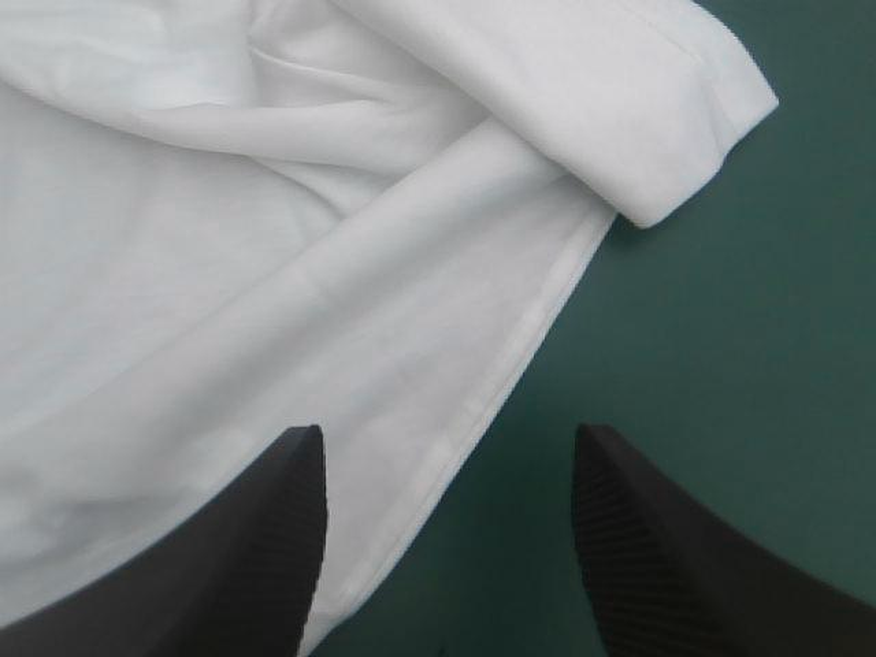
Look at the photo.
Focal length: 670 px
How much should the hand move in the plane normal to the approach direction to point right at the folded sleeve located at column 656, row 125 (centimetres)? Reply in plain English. In gripper coordinates, pointing the fingers straight at the folded sleeve located at column 656, row 125 calls for a shift of 6.8 cm right and 4.8 cm up.
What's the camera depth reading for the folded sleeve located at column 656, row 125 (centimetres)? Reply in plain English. The z-distance from the camera to the folded sleeve located at column 656, row 125 is 21.5 cm.
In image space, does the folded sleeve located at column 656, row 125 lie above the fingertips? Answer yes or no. Yes.
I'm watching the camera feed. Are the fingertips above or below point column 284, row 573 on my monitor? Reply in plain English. The fingertips appear above point column 284, row 573 in the image.
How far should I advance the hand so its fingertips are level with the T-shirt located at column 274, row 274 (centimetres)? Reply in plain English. In the gripper's forward direction, the gap from the tips to the T-shirt located at column 274, row 274 measures 12.3 cm.
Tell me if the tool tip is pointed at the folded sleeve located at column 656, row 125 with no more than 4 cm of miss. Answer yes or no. no
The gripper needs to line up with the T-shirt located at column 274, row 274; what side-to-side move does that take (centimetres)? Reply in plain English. The lateral offset of the T-shirt located at column 274, row 274 from the gripper fingertips is 5.9 cm left.
